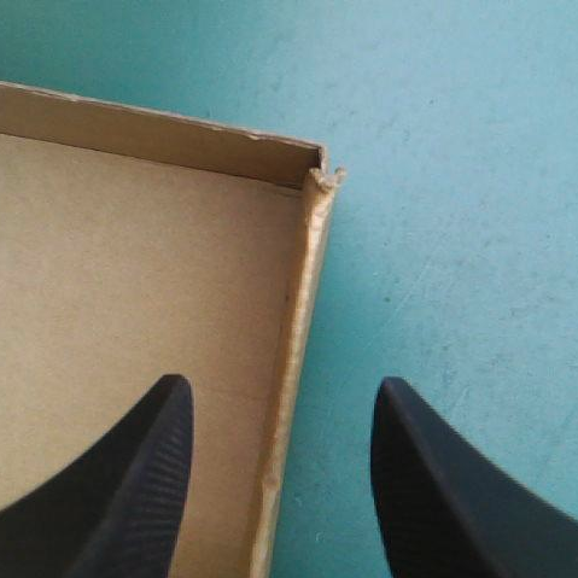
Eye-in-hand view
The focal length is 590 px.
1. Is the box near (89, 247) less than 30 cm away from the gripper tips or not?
Yep.
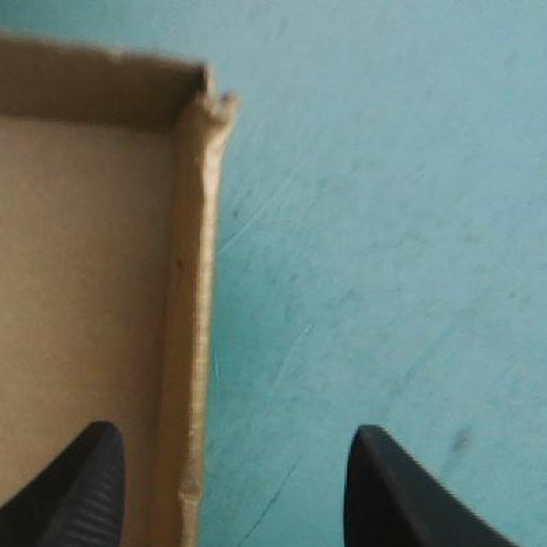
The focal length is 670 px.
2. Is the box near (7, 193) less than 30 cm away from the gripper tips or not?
Yep.
